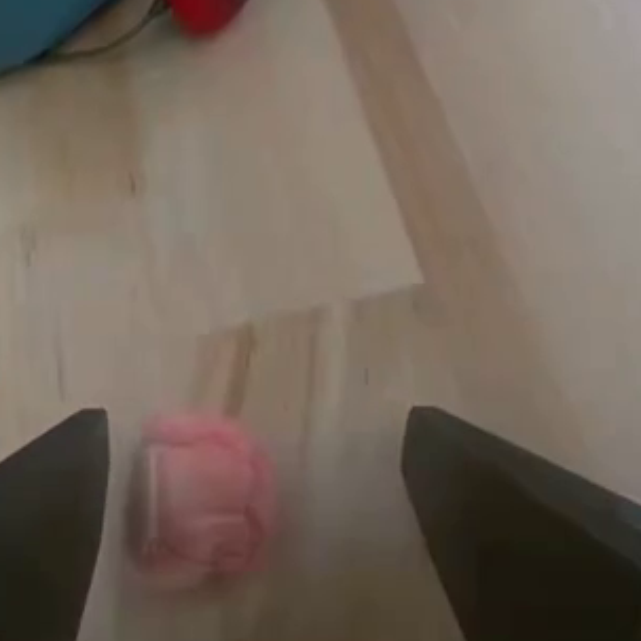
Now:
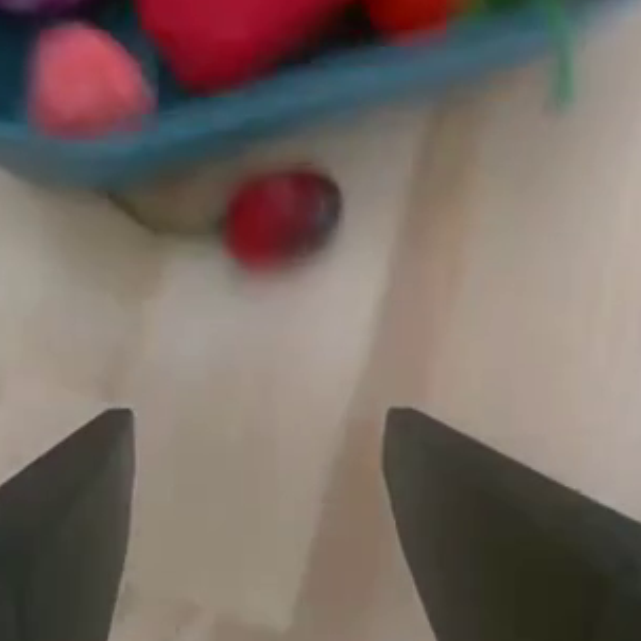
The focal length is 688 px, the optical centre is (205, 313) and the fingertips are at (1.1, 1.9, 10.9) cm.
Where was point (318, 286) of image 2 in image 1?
[265, 14]
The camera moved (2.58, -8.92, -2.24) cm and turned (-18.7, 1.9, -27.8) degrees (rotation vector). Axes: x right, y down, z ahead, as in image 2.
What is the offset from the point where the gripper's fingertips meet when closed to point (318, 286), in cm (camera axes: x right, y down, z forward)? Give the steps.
Same point in image 1: (265, 14)
Lens distortion: small
Without the rotation = (265, 14) rotated by (18.7, -1.9, 27.8) degrees = (475, -219)
Parallax in y = -219 - 286 = -505 px
Pixels from centre = -219 - 313 = -532 px
Depth = (focal length · move down - pixels from centre · move ahead) / parallax = (688 · (-8.92) - (-532) · (-2.24)) / (-505) = (-6136.96 - 1191.68) / (-505) = -7328.64 / (-505) = 14.5 cm
Right of the camera = (x - centre x) · depth / focal length = (318 - 205) · 14.5 / 688 = 2.4 cm
Down from the camera = (y - centre y) · depth / focal length = (286 - 313) · 14.5 / 688 = -0.6 cm
From the fingertips = (right, down, depth) - fingertips = (2.4, -0.6, 14.5) - (1.1, 1.9, 10.9) = (1.3, -2.5, 3.6) cm
Is that point where the fingertips would close? no
